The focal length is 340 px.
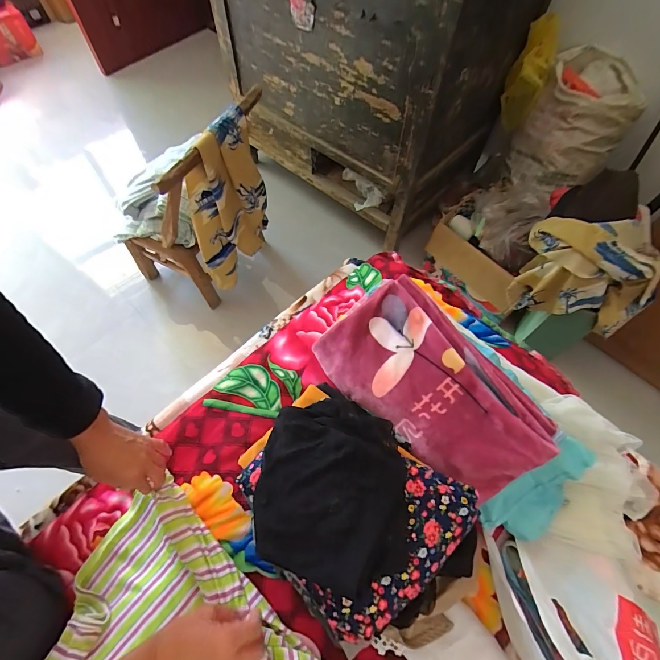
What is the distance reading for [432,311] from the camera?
54.5cm

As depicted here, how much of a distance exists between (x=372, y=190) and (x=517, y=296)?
2.170 ft

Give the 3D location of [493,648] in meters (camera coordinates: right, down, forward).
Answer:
(0.227, 0.442, 0.467)

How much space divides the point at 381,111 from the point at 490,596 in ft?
3.844

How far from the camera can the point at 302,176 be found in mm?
1488

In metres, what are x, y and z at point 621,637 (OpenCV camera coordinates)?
(0.360, 0.381, 0.417)

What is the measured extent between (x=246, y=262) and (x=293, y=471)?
4.573 feet

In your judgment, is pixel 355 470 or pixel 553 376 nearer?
pixel 355 470

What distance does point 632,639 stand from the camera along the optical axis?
1.367 feet

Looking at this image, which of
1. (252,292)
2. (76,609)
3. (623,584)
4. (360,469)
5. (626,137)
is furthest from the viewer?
(252,292)

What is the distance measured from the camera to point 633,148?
1069mm

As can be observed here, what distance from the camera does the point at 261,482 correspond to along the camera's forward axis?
0.417 m

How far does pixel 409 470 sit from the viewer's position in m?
0.423

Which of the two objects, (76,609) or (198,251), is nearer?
(76,609)

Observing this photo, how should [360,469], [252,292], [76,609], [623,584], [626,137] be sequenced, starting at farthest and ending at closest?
[252,292] → [626,137] → [76,609] → [623,584] → [360,469]

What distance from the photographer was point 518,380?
0.535 meters

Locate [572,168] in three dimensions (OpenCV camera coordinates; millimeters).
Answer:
(788, -527, 1096)

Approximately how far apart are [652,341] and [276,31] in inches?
63.49

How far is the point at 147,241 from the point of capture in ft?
3.636

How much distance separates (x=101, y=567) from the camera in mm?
531

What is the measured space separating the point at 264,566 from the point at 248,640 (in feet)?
0.385

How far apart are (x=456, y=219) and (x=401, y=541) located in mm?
1164

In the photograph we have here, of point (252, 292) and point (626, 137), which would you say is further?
point (252, 292)
